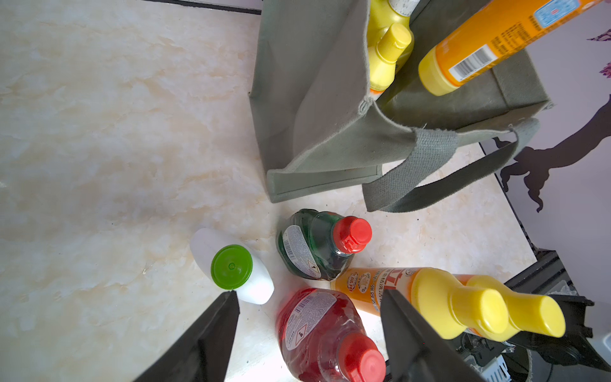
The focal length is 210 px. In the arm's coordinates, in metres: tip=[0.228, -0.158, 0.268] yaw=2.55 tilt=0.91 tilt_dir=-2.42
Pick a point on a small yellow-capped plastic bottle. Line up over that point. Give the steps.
Small yellow-capped plastic bottle: pixel (535, 312)
Spot straight below the gripper: (270, 291)
Gap right in the picture ≈ 0.203 m
Gap up in the picture ≈ -0.015 m
Picture right, in the arm's axes = (cos(yaw), sin(yaw)) = (cos(2.55), sin(2.55)) = (-0.830, 0.558)
Picture up, in the arm's axes = (-sin(yaw), cos(yaw)) = (-0.558, -0.830)
Move = gap right * picture right + gap up * picture up = 0.203 * (-0.830, 0.558) + (-0.015) * (-0.558, -0.830) = (-0.160, 0.126) m
New position = tip + move = (0.228, -0.158) + (-0.160, 0.126) = (0.068, -0.032) m
Length of the move = sqrt((-0.160)^2 + 0.126^2) = 0.204 m
Already lined up (within 0.02 m)? 0.204 >= 0.02, so no
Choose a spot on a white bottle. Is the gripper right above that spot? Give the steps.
White bottle: pixel (223, 258)
Spot straight below the gripper: (270, 291)
Gap right in the picture ≈ -0.041 m
Gap up in the picture ≈ 0.023 m
Picture right, in the arm's axes = (cos(yaw), sin(yaw)) = (cos(2.55), sin(2.55)) = (-0.830, 0.558)
Picture up, in the arm's axes = (-sin(yaw), cos(yaw)) = (-0.558, -0.830)
Move = gap right * picture right + gap up * picture up = -0.041 * (-0.830, 0.558) + 0.023 * (-0.558, -0.830) = (0.021, -0.042) m
New position = tip + move = (0.228, -0.158) + (0.021, -0.042) = (0.249, -0.200) m
Length of the move = sqrt(0.021^2 + (-0.042)^2) = 0.047 m
Lined up (within 0.02 m)? 0.047 >= 0.02, so no
